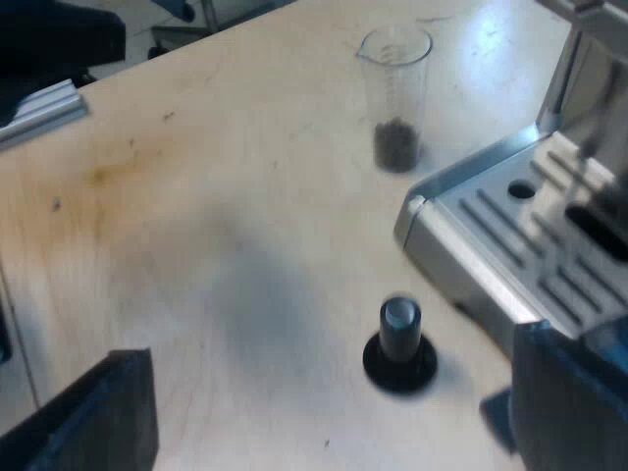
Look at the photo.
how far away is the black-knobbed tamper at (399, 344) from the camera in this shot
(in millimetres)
367 mm
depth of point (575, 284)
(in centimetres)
37.2 cm
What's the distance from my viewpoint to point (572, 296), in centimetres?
36.7 cm
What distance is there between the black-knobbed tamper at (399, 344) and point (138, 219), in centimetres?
26.8 cm
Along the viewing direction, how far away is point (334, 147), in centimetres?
54.7 cm
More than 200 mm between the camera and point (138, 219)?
yes
